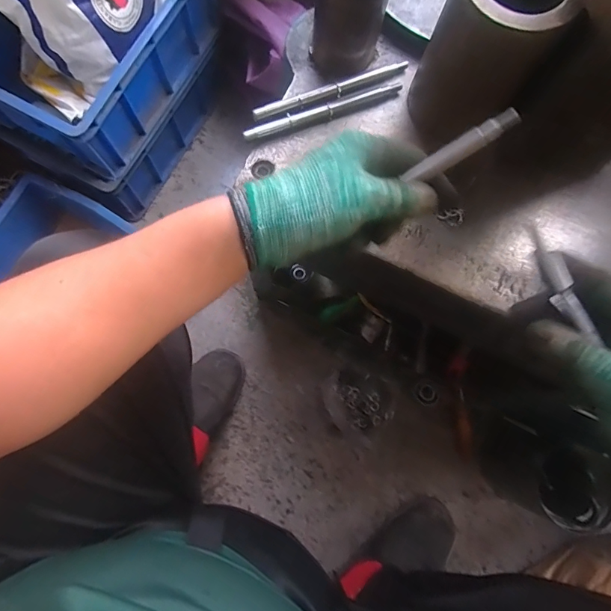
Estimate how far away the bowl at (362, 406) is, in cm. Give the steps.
Edges: (358, 366), (358, 437)
Actual size ≈ 12.8 cm
Size in pixels = 437 - 366 = 71 px
Focal length ≈ 420 px
Depth = focal length * actual size / size in pixels = 420 * 12.8 / 71 = 75.7 cm
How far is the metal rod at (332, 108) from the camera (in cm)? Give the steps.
Edges: (244, 138), (402, 88)
Actual size ≈ 16.2 cm
Size in pixels = sqrt((402 - 244)^2 + (138 - 88)^2) = 166 px
Depth = focal length * actual size / size in pixels = 420 * 16.2 / 166 = 41.0 cm
